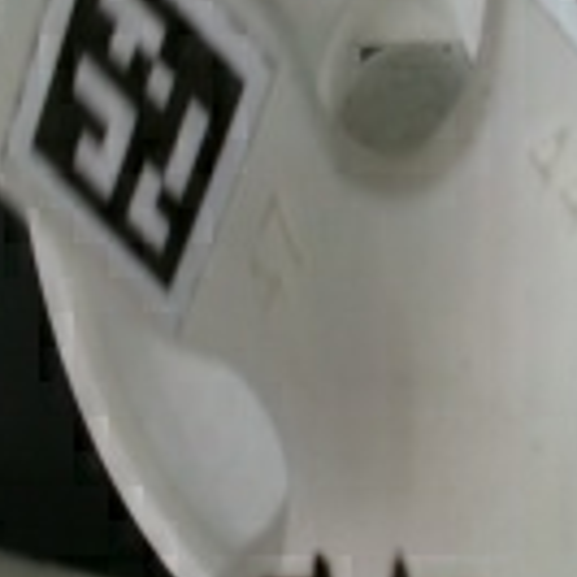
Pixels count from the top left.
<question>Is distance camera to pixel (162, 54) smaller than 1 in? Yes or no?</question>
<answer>No.</answer>
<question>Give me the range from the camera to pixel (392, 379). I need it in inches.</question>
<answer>About 3.5 in.</answer>
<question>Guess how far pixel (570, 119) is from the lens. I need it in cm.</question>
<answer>About 8.0 cm.</answer>
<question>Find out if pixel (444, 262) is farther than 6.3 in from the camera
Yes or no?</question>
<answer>No.</answer>
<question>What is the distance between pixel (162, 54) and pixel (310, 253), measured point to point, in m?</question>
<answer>About 0.023 m.</answer>
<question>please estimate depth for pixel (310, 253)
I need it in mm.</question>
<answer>About 87 mm.</answer>
